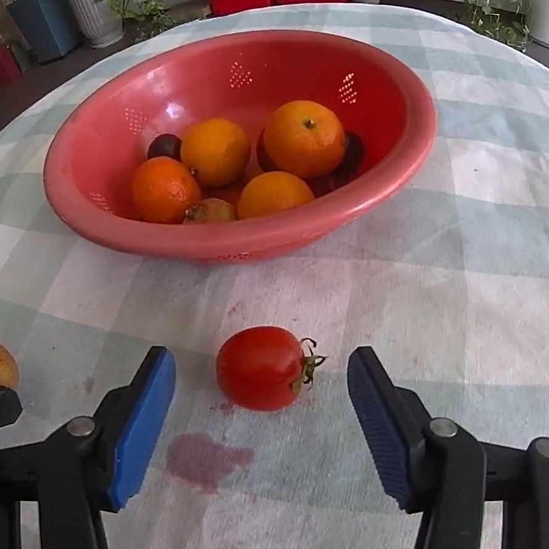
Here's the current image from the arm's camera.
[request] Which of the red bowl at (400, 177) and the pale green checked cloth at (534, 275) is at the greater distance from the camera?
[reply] The pale green checked cloth.
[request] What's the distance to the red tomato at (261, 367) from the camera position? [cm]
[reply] 12.3 cm.
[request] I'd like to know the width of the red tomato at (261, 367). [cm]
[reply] 3.3 cm.
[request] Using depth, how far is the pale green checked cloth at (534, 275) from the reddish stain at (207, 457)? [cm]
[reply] 16.8 cm.
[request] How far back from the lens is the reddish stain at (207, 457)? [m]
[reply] 0.130 m.
